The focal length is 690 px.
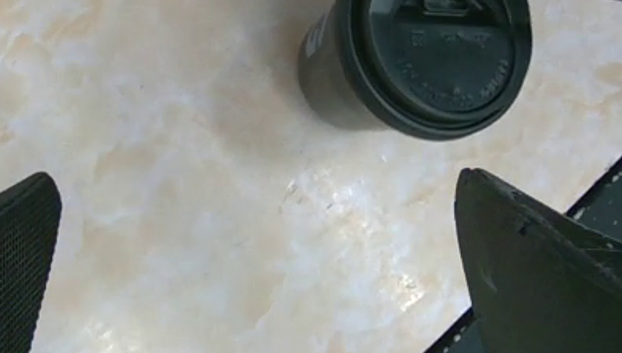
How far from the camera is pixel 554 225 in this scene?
0.371ft

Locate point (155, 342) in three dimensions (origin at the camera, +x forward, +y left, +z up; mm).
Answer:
(329, 74, -78)

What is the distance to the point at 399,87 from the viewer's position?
0.274 meters

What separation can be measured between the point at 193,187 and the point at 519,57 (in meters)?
0.164

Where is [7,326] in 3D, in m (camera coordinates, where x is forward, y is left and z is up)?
(0.117, 0.053, -0.026)

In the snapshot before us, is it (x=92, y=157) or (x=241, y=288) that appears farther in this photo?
(x=241, y=288)

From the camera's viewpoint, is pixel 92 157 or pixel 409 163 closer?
pixel 92 157

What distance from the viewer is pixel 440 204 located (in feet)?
1.284

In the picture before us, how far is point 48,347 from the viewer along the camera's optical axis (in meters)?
0.310

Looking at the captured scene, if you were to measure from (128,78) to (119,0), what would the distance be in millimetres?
40

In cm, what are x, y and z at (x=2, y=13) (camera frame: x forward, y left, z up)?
(30.9, 14.7, 7.7)

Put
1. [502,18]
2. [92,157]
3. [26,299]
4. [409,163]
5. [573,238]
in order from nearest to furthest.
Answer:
[573,238]
[26,299]
[502,18]
[92,157]
[409,163]

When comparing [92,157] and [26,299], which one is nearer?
[26,299]

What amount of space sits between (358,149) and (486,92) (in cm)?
10.1

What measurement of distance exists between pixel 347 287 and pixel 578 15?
0.231 meters

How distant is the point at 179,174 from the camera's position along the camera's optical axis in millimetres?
337

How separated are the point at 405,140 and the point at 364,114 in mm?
80

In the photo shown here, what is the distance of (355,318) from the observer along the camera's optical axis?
1.208ft

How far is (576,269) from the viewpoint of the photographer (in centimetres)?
9.7

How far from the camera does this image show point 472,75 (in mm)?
286

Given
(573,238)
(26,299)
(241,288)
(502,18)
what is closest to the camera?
(573,238)

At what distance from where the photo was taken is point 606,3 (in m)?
0.448
